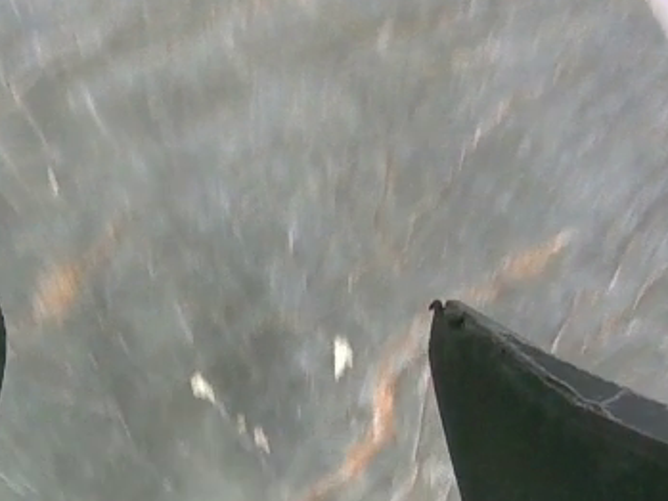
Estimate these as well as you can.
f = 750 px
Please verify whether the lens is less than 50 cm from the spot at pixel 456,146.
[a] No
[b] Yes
[b] Yes
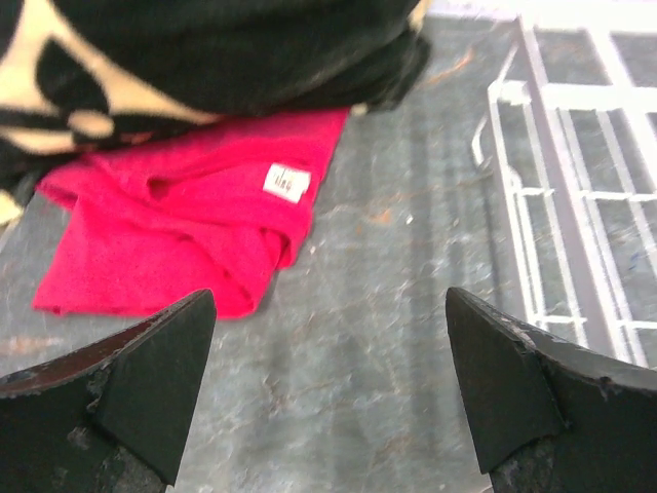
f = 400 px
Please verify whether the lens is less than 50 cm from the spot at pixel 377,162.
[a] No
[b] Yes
[b] Yes
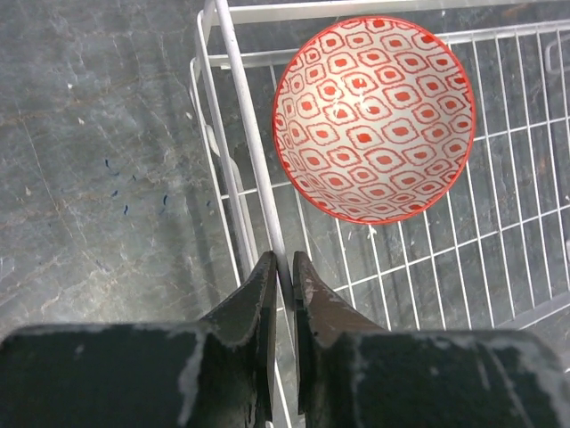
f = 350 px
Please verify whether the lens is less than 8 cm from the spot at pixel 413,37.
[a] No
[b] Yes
[a] No
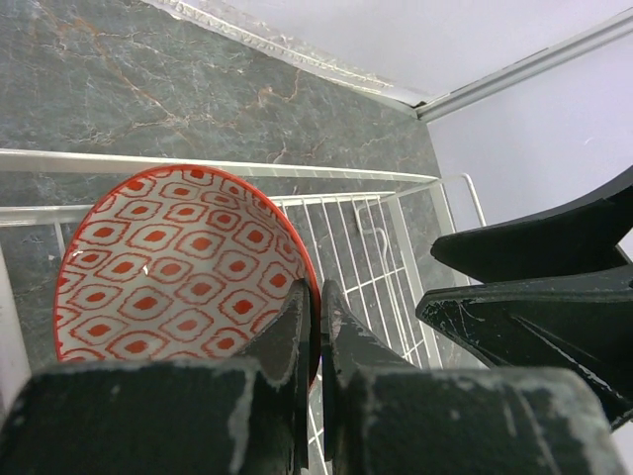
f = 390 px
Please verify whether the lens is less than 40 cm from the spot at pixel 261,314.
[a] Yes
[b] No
[a] Yes
